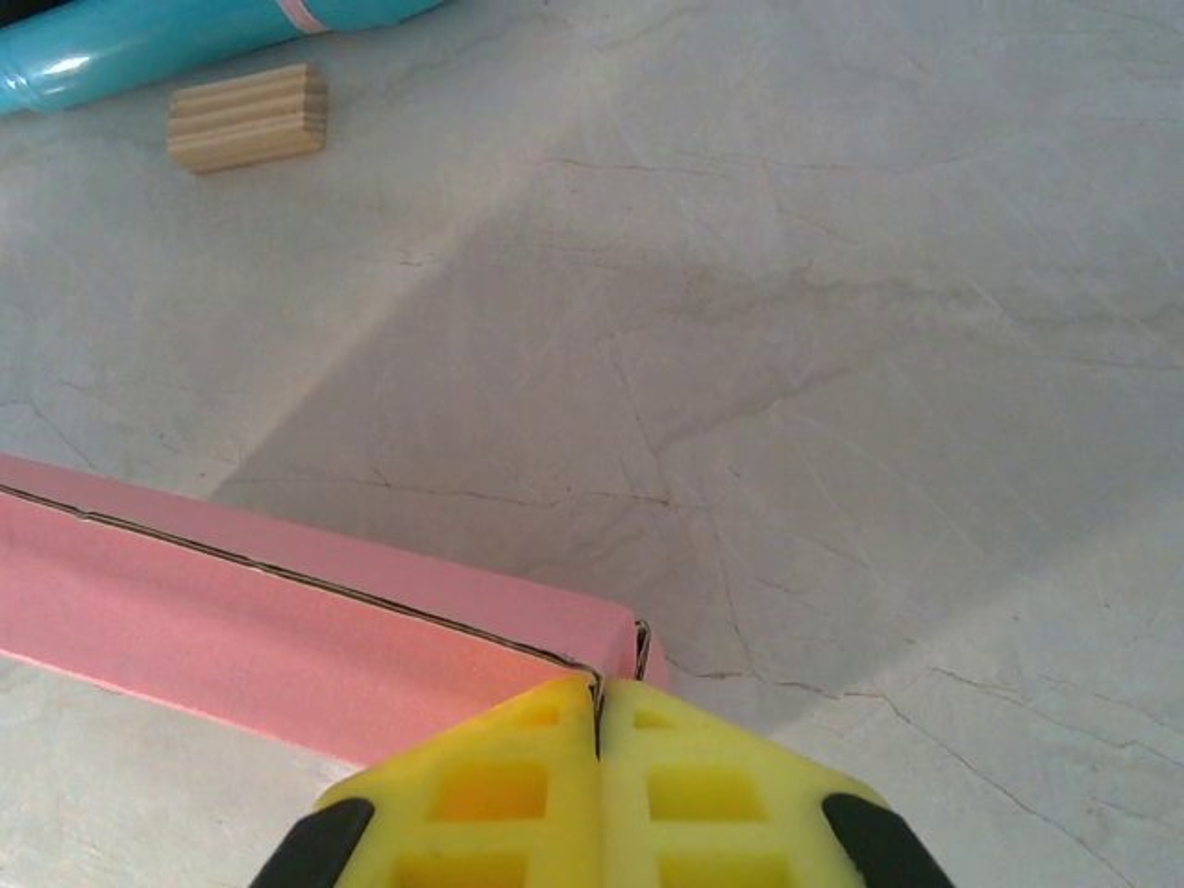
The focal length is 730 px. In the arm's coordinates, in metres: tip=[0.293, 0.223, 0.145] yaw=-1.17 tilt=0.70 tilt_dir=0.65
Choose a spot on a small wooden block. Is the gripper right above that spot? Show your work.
Small wooden block: pixel (269, 115)
Going straight down, the gripper lands at: (682, 652)
Gap right in the picture ≈ -0.146 m
Gap up in the picture ≈ 0.194 m
Picture right, in the arm's axes = (cos(yaw), sin(yaw)) = (cos(-1.17), sin(-1.17)) = (0.390, -0.921)
Picture up, in the arm's axes = (-sin(yaw), cos(yaw)) = (0.921, 0.390)
Move = gap right × picture right + gap up × picture up = -0.146 × (0.390, -0.921) + 0.194 × (0.921, 0.390) = (0.122, 0.210) m
Target = tip + move = (0.293, 0.223) + (0.122, 0.210) = (0.415, 0.433) m
Distance to move = √(0.122² + 0.210²) = 0.243 m
Lined up (within 0.02 m)? 0.243 ≥ 0.02, so no
